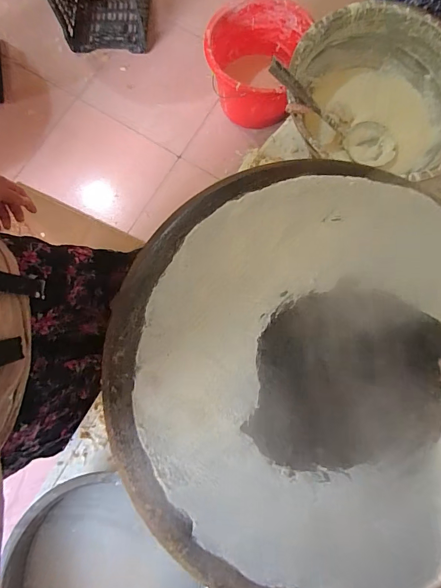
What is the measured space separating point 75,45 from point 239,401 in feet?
5.031

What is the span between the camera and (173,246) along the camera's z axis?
48.9 cm

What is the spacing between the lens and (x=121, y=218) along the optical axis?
4.508ft

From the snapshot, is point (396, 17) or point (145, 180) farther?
point (145, 180)

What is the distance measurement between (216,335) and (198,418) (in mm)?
98

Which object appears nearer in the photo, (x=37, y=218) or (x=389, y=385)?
(x=389, y=385)

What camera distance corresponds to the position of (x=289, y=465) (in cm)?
46.3

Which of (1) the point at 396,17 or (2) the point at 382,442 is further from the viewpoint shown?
(1) the point at 396,17

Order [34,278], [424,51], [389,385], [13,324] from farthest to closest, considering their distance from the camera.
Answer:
[424,51]
[34,278]
[13,324]
[389,385]

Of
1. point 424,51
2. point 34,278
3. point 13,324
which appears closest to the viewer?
point 13,324

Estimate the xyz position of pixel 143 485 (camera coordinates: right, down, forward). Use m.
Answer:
(-0.092, 0.221, 0.472)

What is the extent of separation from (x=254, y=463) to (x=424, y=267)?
12.72 inches

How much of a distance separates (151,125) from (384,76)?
90.4cm

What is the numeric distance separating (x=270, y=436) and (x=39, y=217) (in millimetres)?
1235

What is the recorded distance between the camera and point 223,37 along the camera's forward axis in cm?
118.1

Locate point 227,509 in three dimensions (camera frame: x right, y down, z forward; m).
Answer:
(0.007, 0.244, 0.466)

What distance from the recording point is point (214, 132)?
4.514ft

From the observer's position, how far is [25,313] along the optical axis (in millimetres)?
581

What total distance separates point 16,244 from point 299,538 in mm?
617

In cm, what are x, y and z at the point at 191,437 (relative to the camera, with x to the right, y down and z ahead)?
(-3.5, 16.6, 46.7)

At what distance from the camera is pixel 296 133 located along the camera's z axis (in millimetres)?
803

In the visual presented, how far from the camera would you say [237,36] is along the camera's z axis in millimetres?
1199

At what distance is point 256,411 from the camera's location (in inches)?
18.36
